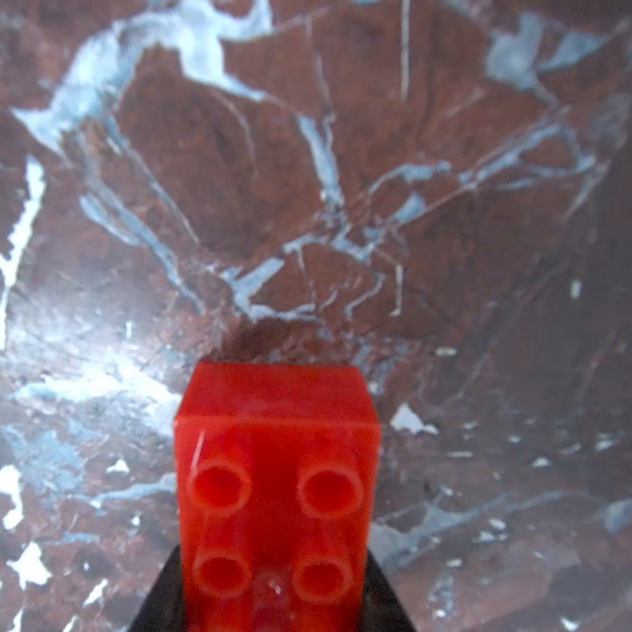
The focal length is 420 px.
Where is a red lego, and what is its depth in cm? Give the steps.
Location: (278, 430)
Edges: (180, 528), (368, 528)
Size in pixels = 368 - 180 = 188 px
True size ≈ 3.1 cm
Distance from the camera = focal length × true size / size in pixels = 420 × 3.1 / 188 = 6.9 cm
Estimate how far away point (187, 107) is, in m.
0.067
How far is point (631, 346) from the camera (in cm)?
7.7
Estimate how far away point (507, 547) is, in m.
0.093
